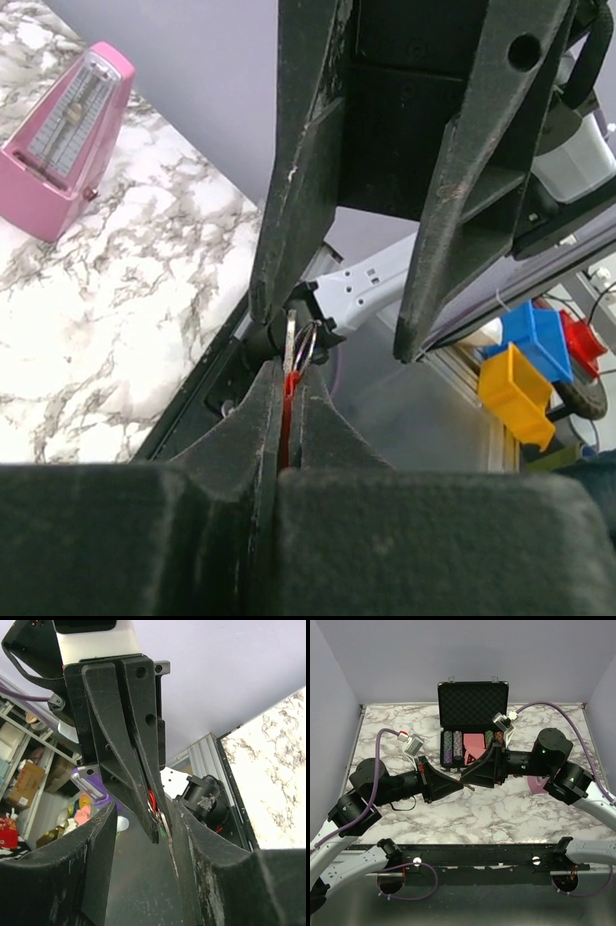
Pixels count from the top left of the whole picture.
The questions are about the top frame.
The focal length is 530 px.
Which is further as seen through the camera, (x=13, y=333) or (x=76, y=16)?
(x=76, y=16)

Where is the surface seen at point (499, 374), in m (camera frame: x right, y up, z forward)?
(0.366, -0.128, 0.994)

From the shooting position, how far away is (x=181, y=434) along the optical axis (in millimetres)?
561

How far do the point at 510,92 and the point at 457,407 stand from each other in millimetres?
875

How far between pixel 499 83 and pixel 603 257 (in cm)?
71.3

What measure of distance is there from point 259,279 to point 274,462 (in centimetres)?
6.0

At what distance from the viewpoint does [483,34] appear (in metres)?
0.128

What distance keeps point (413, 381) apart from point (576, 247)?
32.9 centimetres

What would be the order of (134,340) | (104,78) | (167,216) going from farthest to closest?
(167,216) > (134,340) > (104,78)

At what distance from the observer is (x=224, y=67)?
0.767 m

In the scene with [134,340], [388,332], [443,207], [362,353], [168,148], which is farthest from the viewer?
[388,332]

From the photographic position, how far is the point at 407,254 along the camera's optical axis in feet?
1.809

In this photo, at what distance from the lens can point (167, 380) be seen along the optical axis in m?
0.581

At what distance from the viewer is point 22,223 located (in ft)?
1.801

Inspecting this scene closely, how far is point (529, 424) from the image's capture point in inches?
38.78

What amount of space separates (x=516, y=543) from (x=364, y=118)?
0.542ft

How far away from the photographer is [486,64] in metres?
0.128

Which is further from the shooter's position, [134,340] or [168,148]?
[168,148]

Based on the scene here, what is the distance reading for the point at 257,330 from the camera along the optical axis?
27.42 inches

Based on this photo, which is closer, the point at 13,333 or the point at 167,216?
the point at 13,333

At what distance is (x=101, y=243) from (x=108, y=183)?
99 mm

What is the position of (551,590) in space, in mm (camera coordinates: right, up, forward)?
(14, -16, 29)

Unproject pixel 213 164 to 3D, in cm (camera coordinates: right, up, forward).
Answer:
(-15.3, 23.4, 85.8)
